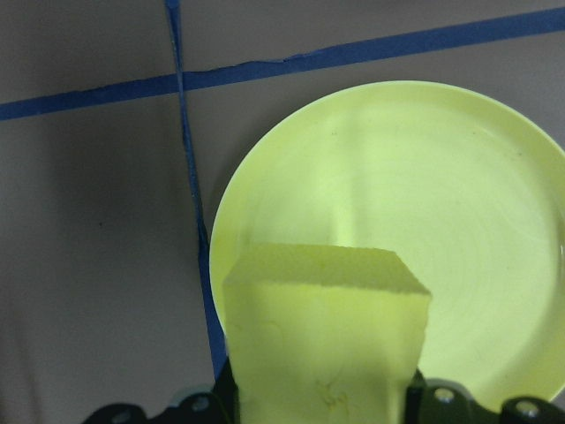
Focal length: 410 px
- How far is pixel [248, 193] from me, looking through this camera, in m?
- about 0.218 m
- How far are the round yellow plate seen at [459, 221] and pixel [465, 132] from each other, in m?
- about 0.044 m
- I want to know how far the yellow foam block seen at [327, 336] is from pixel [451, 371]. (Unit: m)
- about 0.136 m
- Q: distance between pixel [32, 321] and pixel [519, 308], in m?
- about 0.305 m
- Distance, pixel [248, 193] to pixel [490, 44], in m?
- about 0.139 m
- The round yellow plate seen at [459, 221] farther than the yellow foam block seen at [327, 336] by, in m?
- about 0.089 m
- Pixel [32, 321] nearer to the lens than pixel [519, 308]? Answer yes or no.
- no
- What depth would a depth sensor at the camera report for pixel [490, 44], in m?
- about 0.194 m
